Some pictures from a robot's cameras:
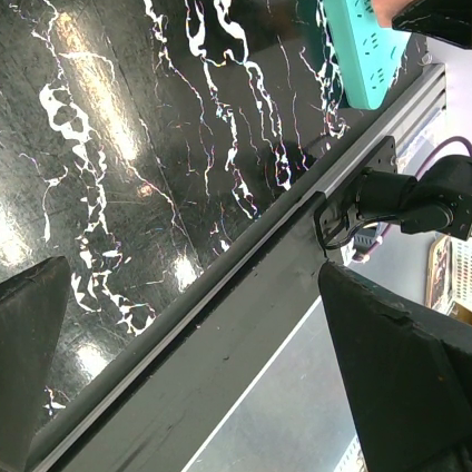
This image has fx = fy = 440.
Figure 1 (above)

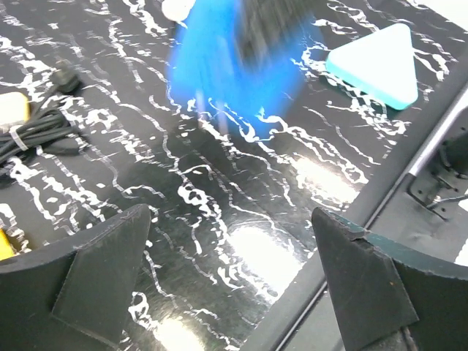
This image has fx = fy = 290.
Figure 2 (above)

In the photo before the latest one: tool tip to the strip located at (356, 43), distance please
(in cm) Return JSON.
{"estimate_cm": 39.7}
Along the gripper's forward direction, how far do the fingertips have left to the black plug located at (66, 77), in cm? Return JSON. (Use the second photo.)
{"estimate_cm": 31.7}
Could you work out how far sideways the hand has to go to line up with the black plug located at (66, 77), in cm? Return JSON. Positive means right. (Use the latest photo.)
{"right_cm": -26.1}
